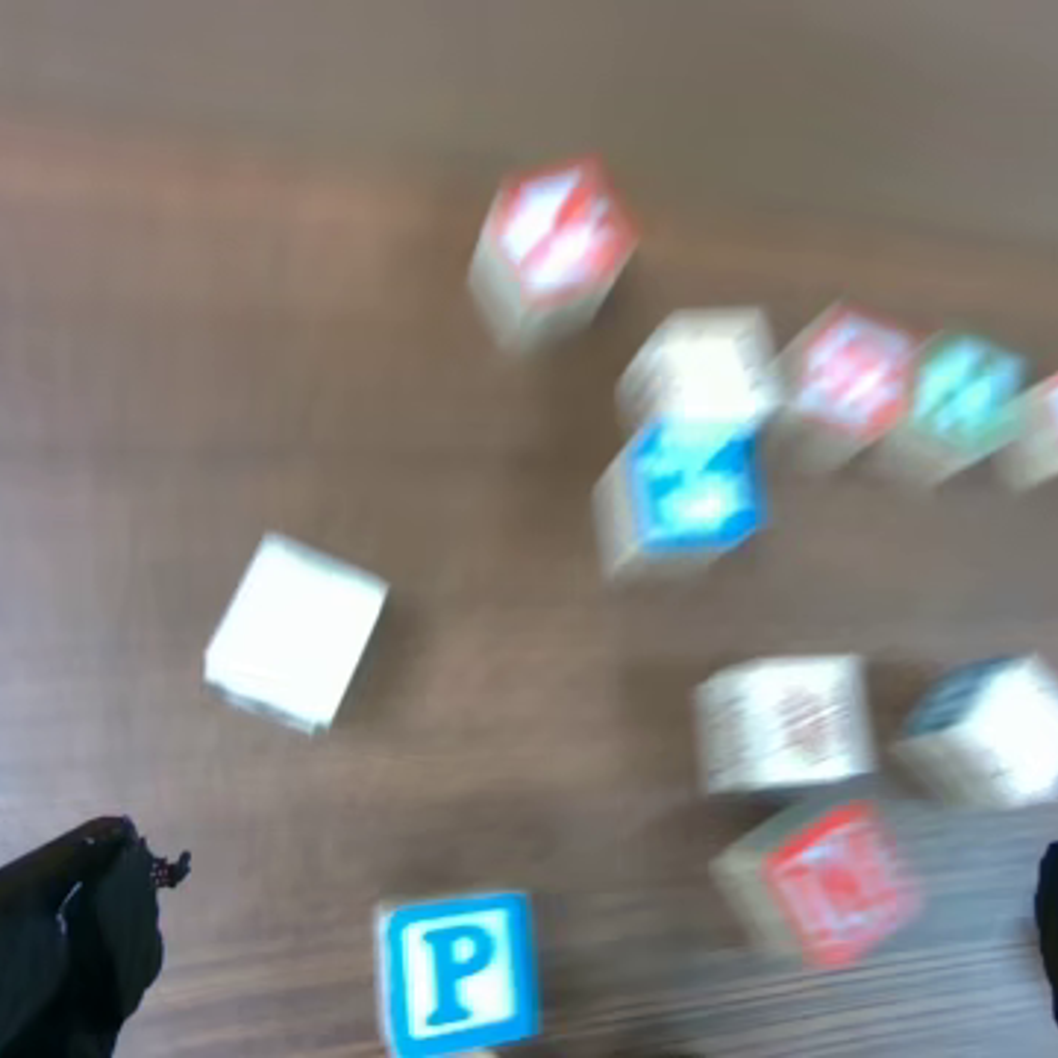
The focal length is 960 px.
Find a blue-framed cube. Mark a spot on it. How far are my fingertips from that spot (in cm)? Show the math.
Where the fingertips would meet: at (607, 869), depth ~ 9.5 cm
Blue-framed cube: at (459, 1003), depth ~ 20.2 cm
Ahead = object depth - fingertip depth = 20.2 - 9.5 = 10.7 cm
Right of the fingertips ~ -3.2 cm
Down from the fingertips ~ 6.7 cm
Distance = sqrt(ahead**2 + right**2 + down**2) = sqrt(10.7**2 + (-3.2)**2 + 6.7**2) = 13.0 cm
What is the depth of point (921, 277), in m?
0.352
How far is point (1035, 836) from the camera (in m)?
0.296
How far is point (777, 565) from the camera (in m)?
0.296
